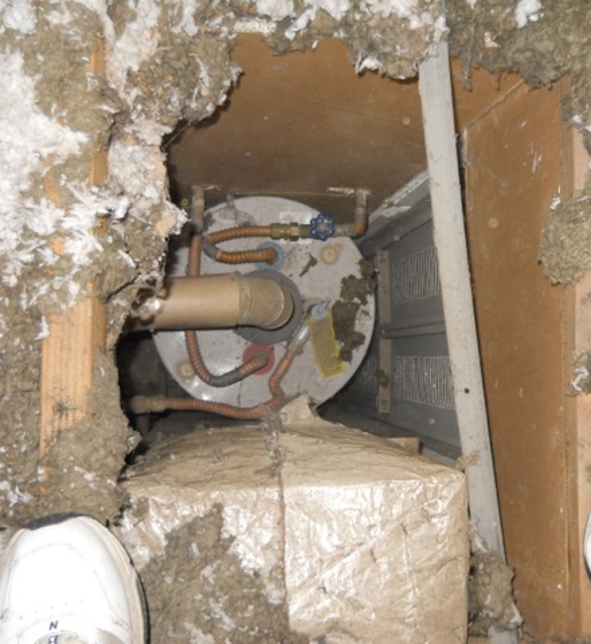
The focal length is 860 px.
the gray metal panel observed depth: 1.96 metres.
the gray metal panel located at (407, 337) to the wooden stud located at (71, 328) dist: 0.94 metres.
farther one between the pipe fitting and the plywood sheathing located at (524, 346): The pipe fitting.
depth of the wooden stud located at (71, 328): 1.21 metres.
